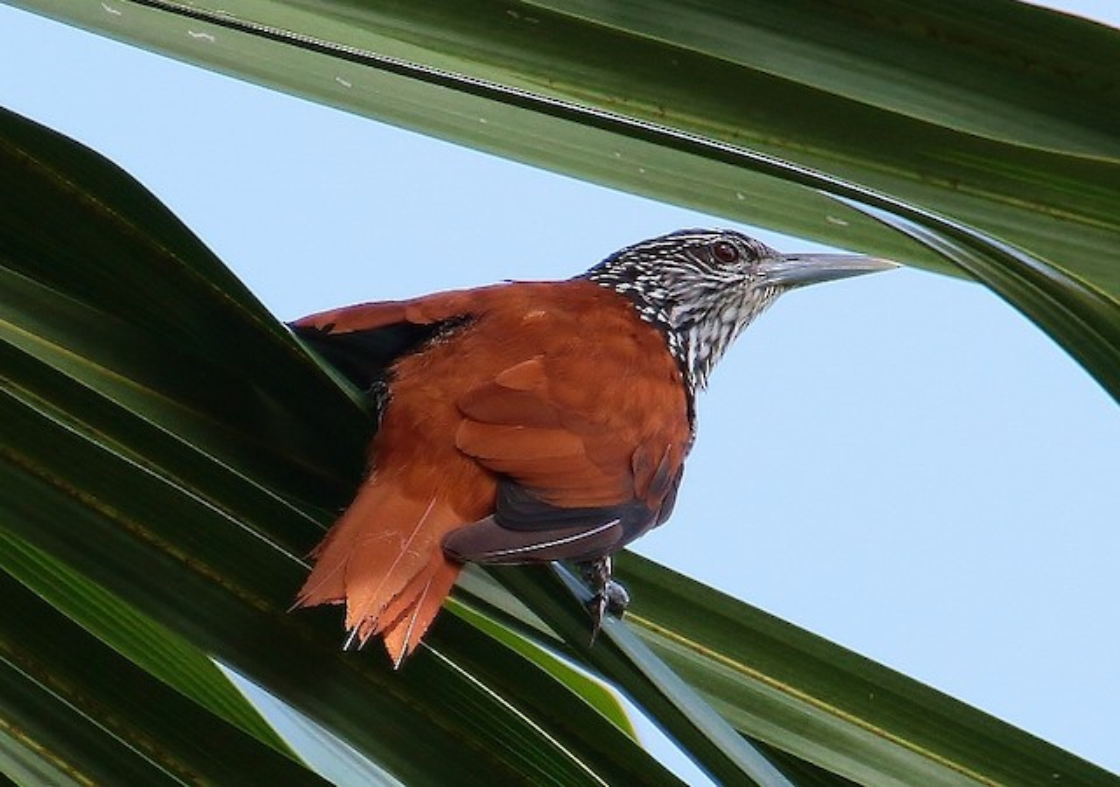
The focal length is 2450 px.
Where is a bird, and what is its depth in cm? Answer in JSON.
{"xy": [531, 418], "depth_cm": 58.0}
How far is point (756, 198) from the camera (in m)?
0.46
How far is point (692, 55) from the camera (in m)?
0.43
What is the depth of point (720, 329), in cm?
80.2
